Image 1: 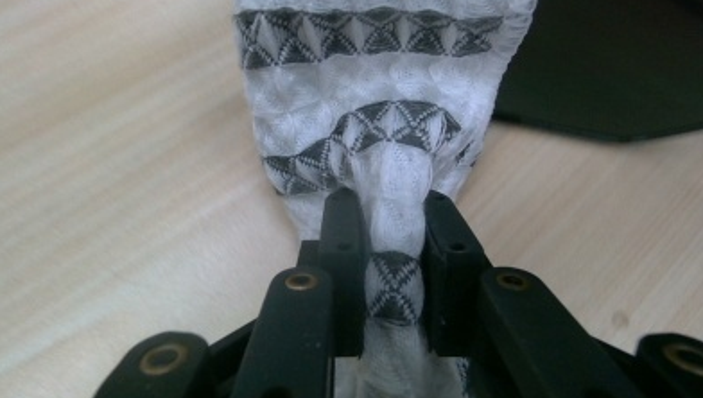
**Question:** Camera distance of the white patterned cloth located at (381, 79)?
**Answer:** roughly 9.1 centimeters

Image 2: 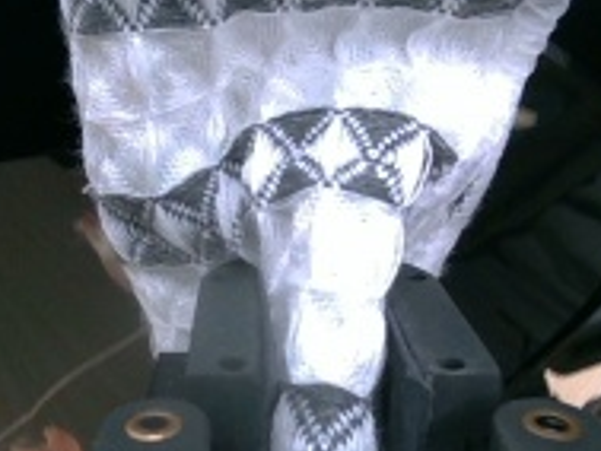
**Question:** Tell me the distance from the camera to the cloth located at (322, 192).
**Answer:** roughly 8.0 centimeters

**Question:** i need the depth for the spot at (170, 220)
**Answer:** roughly 9.0 centimeters

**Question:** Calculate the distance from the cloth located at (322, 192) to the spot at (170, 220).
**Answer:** roughly 2.2 centimeters

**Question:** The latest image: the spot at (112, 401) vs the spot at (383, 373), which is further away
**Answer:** the spot at (112, 401)

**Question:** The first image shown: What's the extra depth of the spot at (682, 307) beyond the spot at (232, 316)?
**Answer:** roughly 2.3 centimeters

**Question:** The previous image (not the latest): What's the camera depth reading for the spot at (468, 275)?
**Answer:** roughly 7.3 centimeters

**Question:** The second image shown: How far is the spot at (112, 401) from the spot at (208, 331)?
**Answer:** roughly 11.3 centimeters

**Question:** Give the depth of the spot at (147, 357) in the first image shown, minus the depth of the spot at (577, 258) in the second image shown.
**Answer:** -11.4 centimeters

